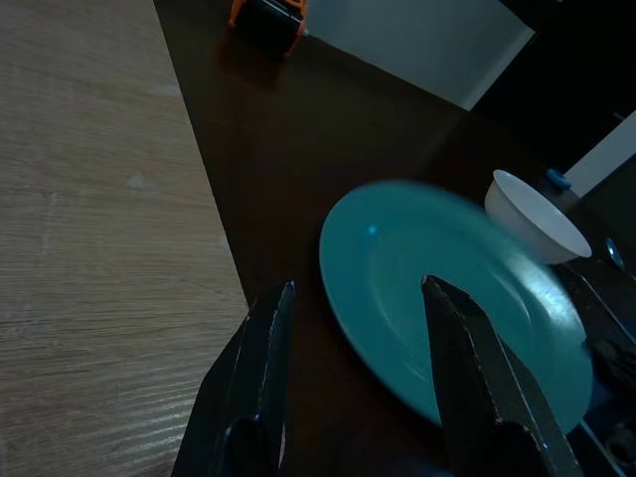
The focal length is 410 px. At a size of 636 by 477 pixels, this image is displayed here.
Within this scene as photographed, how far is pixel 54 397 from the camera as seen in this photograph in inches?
4.74

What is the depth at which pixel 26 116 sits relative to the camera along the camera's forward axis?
194 mm

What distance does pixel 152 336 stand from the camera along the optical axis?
0.152m

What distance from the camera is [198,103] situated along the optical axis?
1.059ft

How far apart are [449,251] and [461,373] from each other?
0.272 meters

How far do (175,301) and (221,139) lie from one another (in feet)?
0.552

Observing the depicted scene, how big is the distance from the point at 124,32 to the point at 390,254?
0.887 ft

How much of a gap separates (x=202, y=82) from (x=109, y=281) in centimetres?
25.0

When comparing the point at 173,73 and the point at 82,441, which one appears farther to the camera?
the point at 173,73

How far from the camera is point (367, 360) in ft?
0.690

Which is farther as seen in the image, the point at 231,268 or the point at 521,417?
the point at 231,268

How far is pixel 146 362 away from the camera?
5.64 inches

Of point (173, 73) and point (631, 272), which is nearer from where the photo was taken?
point (173, 73)

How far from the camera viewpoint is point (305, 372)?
19.6 cm

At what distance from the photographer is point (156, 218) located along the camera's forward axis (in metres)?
0.195

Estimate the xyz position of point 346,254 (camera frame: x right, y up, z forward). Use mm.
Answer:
(15, -11, 261)

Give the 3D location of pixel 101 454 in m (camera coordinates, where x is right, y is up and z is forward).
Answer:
(-0.066, -0.065, 0.116)

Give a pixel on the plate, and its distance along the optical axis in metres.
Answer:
[397, 288], 0.271 metres
